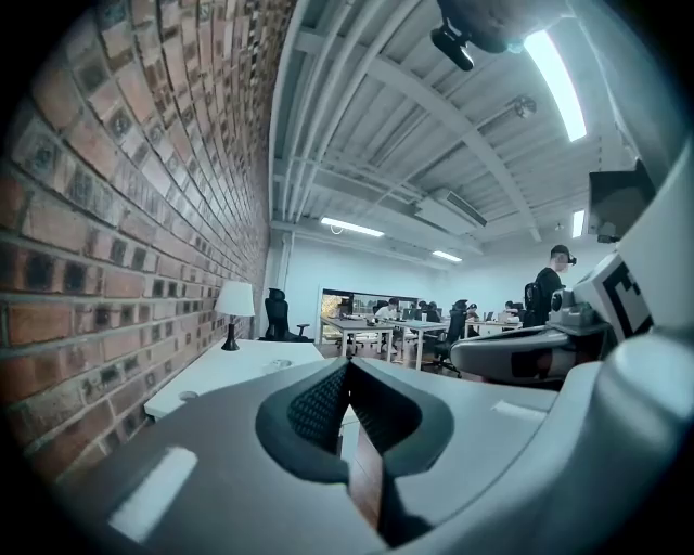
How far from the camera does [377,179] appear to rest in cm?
196.5

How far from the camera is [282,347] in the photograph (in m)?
0.913

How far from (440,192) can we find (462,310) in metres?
1.830

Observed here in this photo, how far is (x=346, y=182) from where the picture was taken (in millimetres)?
2354

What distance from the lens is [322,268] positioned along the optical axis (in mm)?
3991

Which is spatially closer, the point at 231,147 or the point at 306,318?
the point at 231,147

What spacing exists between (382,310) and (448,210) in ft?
7.711

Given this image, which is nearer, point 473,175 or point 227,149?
point 227,149

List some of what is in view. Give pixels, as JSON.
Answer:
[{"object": "roll", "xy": [278, 365]}]

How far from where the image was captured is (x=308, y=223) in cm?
331.8

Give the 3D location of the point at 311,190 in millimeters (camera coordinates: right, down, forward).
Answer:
(-620, -1594, 2755)

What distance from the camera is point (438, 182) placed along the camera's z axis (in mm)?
2158

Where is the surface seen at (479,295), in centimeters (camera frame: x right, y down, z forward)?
(383.4, 53.2, 387.5)

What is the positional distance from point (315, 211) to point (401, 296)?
11.173ft

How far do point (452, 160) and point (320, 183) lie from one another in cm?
188.6

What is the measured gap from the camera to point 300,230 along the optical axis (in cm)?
320.0

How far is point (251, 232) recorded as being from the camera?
1.401m

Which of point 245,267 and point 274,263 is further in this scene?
point 274,263
